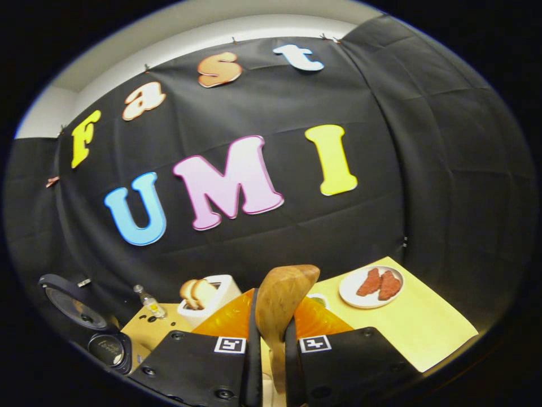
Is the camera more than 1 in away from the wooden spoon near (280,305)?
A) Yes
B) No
A
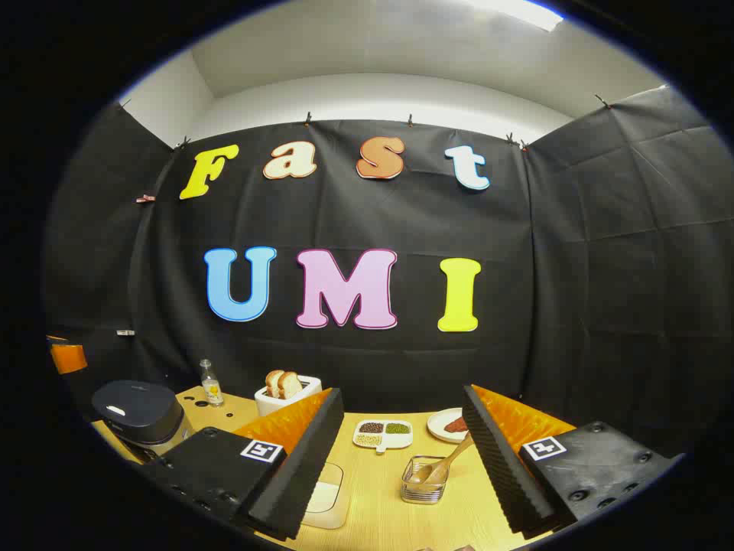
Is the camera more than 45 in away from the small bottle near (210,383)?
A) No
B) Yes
A
